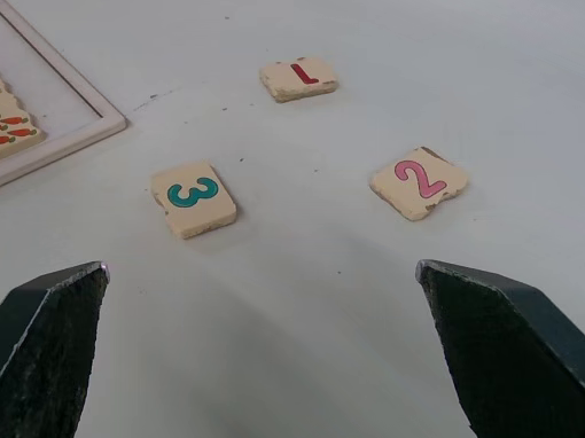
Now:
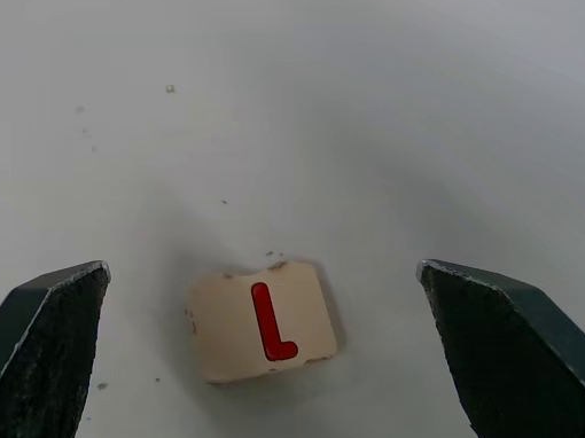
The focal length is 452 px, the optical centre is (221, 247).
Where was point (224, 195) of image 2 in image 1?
[258, 44]
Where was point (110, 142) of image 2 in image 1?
[194, 33]
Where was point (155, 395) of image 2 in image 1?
[245, 98]
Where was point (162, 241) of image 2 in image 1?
[232, 59]
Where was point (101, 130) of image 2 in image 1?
[187, 30]
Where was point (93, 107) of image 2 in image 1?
[180, 23]
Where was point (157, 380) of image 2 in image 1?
[245, 95]
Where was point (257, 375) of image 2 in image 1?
[293, 89]
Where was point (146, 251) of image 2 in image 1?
[225, 62]
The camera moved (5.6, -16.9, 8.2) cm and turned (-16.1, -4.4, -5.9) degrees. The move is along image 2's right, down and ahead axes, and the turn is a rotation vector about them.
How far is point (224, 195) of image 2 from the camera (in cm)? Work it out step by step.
Same point in image 1: (258, 44)
Lens distortion: small
Without the rotation = (258, 44) rotated by (16.1, 4.4, 5.9) degrees = (337, -132)
Parallax in y = -132 - 195 = -327 px
Pixels from centre = -132 - 247 = -379 px
Depth = (focal length * move down - pixels from centre * move ahead) / parallax = (452 * (-16.9) - (-379) * 8.2) / (-327) = (-7638.8 - (-3107.8)) / (-327) = -4531 / (-327) = 13.9 cm
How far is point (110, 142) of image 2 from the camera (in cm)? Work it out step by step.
Same point in image 1: (194, 33)
Lens distortion: small
Without the rotation = (194, 33) rotated by (16.1, 4.4, 5.9) degrees = (261, -152)
Parallax in y = -152 - 142 = -294 px
Pixels from centre = -152 - 247 = -399 px
Depth = (focal length * move down - pixels from centre * move ahead) / parallax = (452 * (-16.9) - (-399) * 8.2) / (-294) = (-7638.8 - (-3271.8)) / (-294) = -4367 / (-294) = 14.9 cm
